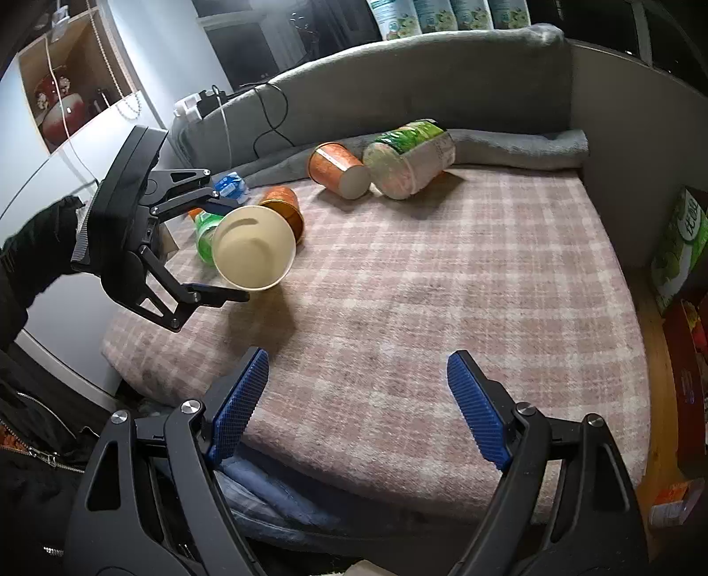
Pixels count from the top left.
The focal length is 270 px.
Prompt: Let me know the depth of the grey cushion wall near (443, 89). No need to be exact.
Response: Roughly 305 mm from the viewpoint.

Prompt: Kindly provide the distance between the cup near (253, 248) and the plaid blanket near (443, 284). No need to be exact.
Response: Looks like 167 mm.

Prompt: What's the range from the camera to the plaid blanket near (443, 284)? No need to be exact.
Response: The camera is 225 mm from the plaid blanket near (443, 284).

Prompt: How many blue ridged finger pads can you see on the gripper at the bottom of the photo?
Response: There are two blue ridged finger pads.

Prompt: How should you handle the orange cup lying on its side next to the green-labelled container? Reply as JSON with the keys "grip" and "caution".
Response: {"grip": "close gently around the sides of the cup", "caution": "avoid squeezing hard, as the cup could be crushed, and avoid knocking the container beside it"}

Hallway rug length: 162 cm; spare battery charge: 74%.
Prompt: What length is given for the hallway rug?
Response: 162 cm

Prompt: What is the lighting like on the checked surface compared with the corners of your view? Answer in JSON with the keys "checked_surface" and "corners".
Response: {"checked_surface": "well lit", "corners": "darker"}

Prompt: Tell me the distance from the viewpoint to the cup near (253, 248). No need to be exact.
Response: I'd estimate 227 mm.

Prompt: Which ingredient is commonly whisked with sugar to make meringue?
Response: Egg whites

